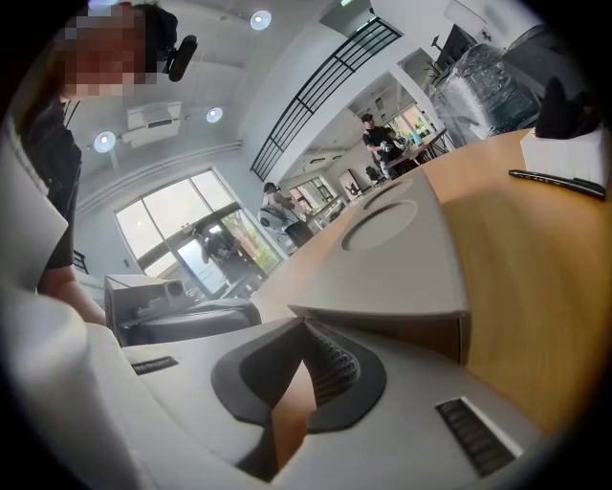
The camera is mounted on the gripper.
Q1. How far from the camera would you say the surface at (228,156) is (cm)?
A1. Approximately 565.7 cm.

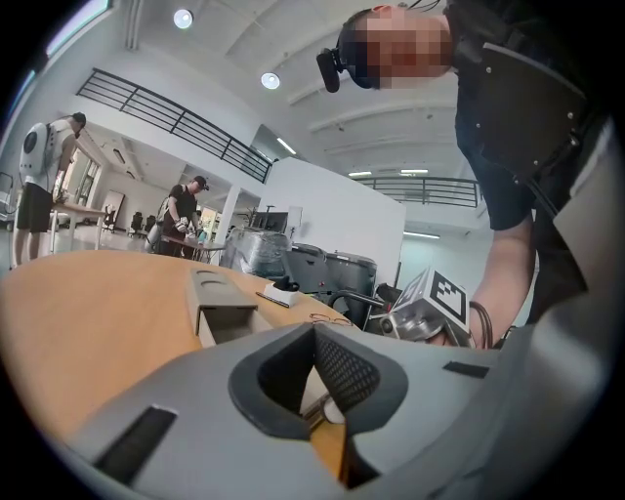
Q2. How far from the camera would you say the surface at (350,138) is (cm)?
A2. Approximately 617.5 cm.

